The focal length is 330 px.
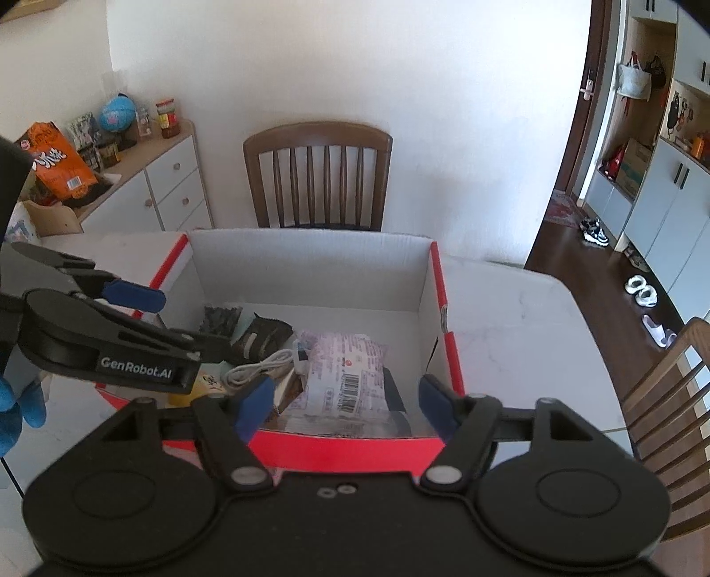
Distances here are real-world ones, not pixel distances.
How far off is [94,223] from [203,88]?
59.6 centimetres

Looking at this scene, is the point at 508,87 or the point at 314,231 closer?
the point at 314,231

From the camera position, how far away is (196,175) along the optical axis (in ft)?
3.426

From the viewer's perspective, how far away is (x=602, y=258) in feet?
5.912

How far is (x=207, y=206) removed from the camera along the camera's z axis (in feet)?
3.799

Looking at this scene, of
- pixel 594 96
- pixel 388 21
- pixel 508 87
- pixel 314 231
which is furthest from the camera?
pixel 594 96

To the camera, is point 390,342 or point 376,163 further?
point 376,163

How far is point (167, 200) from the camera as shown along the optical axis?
901mm

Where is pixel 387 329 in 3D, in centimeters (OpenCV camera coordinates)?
(4.6, 3.1, 38.2)

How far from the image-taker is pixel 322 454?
0.712ft

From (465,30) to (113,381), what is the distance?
1.069 m

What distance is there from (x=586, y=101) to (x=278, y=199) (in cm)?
264.3

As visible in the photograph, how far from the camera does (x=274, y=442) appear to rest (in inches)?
8.05

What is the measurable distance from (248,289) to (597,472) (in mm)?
390

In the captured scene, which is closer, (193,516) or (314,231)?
(193,516)

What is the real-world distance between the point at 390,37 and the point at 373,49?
65 mm

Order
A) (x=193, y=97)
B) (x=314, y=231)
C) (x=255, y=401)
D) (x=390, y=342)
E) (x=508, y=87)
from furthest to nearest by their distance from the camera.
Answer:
(x=193, y=97)
(x=508, y=87)
(x=390, y=342)
(x=314, y=231)
(x=255, y=401)

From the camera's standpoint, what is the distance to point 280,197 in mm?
1038

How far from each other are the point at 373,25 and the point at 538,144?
0.642 meters

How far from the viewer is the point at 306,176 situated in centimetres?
101.8

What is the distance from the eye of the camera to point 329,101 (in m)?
0.883

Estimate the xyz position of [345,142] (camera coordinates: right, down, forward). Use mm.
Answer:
(-6, -486, 918)

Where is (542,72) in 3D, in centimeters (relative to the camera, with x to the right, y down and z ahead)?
(59.2, -70.2, 69.0)
